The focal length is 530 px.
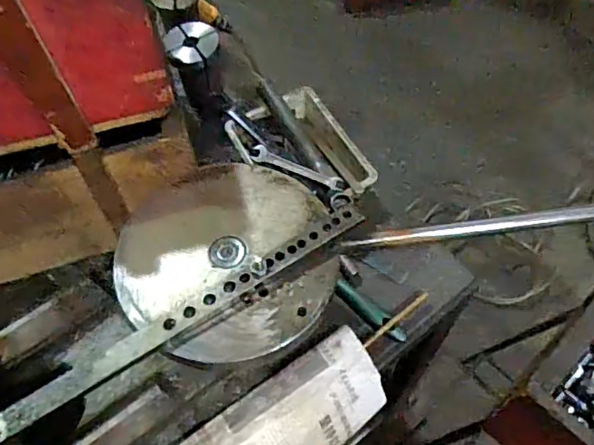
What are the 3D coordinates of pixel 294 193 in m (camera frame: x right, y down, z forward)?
(-0.003, -0.026, 0.491)

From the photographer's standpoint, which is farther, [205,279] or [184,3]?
[184,3]

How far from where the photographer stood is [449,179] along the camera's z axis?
1659 mm

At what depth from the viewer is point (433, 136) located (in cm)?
165.0

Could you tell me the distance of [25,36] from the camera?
15.00 inches

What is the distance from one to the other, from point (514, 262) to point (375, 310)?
3.167 ft

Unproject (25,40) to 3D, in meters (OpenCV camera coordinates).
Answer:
(-0.196, -0.131, 0.385)

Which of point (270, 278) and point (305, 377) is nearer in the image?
point (270, 278)

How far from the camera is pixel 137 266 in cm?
44.5

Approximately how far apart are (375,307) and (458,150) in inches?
46.71

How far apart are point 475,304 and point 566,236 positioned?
1.036ft

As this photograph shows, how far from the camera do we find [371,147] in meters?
1.689

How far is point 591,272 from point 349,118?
83.0 centimetres

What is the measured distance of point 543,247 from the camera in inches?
55.33

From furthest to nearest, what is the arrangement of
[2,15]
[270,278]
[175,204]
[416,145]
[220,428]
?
[416,145] > [175,204] > [220,428] > [270,278] > [2,15]

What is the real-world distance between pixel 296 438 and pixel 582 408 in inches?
10.96

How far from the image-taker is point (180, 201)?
554 millimetres

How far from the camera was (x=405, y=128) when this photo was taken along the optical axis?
166.6 centimetres

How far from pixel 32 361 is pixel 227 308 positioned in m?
0.176

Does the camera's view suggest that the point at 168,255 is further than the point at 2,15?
Yes

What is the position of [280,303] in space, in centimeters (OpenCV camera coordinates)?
(-1.3, 6.7, 43.2)

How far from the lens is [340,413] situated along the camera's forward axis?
52.0cm

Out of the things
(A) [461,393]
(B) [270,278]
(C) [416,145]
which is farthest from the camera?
(C) [416,145]
